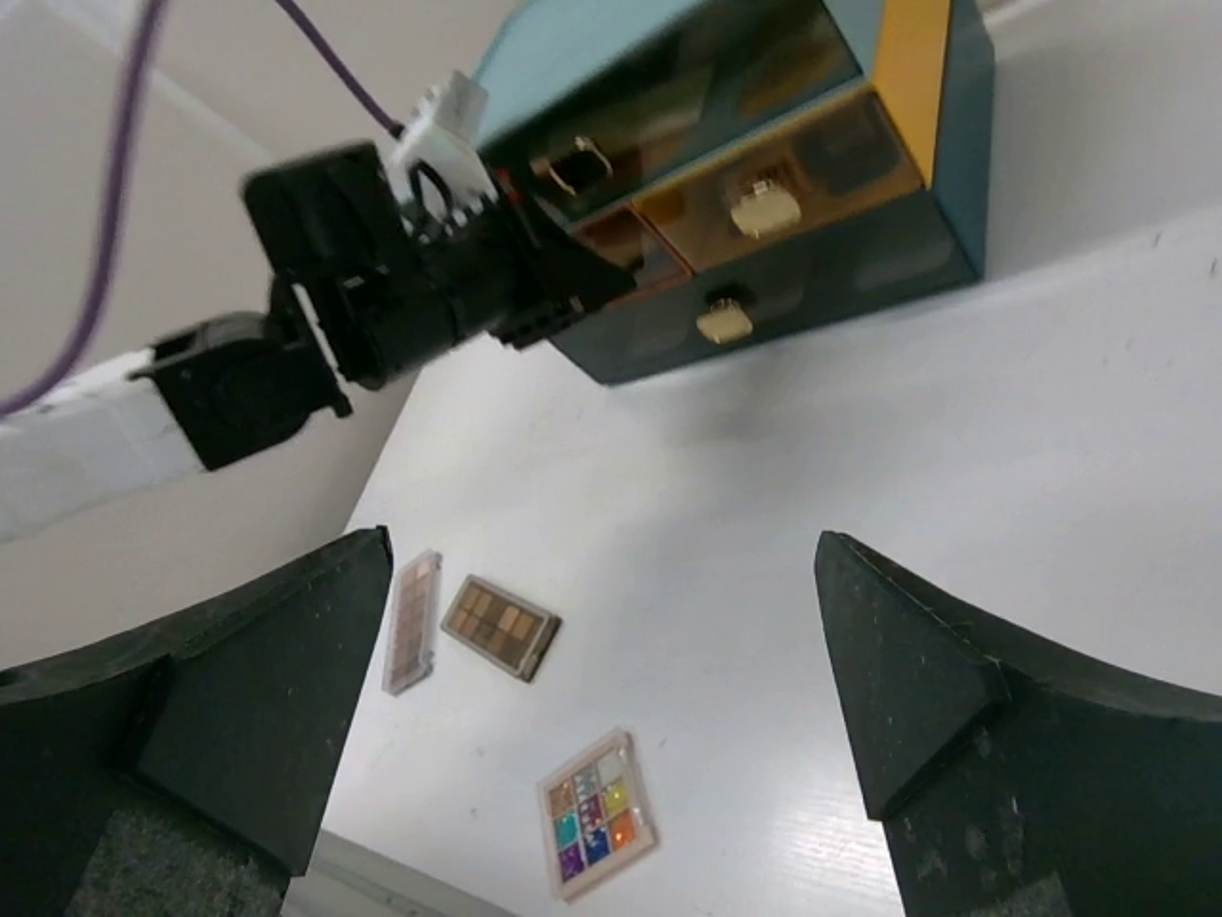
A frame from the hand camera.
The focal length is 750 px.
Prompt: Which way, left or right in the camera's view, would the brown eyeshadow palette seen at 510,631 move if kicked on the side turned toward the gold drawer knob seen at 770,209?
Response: left

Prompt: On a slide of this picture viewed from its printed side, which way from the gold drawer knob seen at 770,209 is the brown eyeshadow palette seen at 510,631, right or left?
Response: left

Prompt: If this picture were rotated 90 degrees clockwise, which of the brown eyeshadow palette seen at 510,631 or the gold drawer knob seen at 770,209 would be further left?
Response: the brown eyeshadow palette

